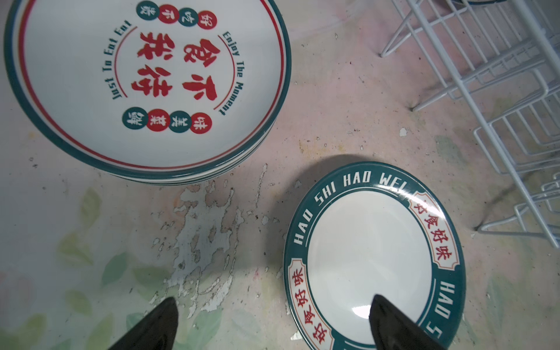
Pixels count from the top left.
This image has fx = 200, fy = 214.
The picture puts the green-rimmed plate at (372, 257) at a depth of 202mm.
Horizontally, the green-rimmed plate is offset from the gripper to the right.
